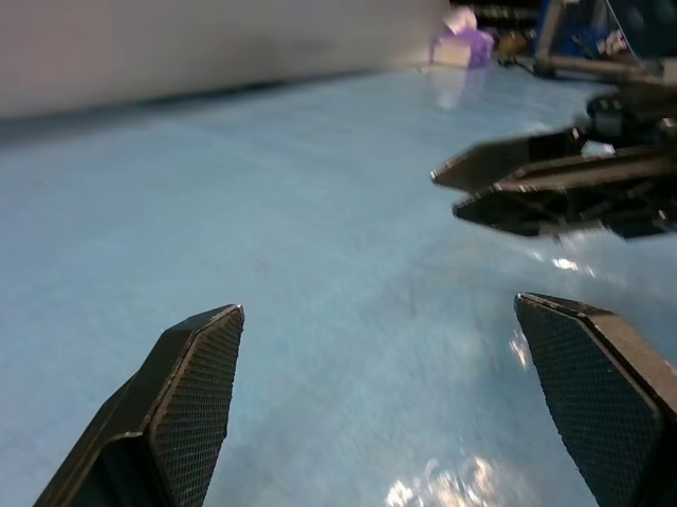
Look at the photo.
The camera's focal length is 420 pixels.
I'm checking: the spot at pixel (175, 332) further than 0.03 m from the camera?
Yes.
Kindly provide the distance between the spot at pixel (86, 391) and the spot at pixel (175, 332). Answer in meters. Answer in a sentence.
The vector from the spot at pixel (86, 391) to the spot at pixel (175, 332) has a length of 0.103 m.
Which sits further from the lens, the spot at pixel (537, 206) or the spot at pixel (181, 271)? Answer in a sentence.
Comparing how far the spot at pixel (181, 271) and the spot at pixel (537, 206) are from the camera, the farther is the spot at pixel (181, 271).
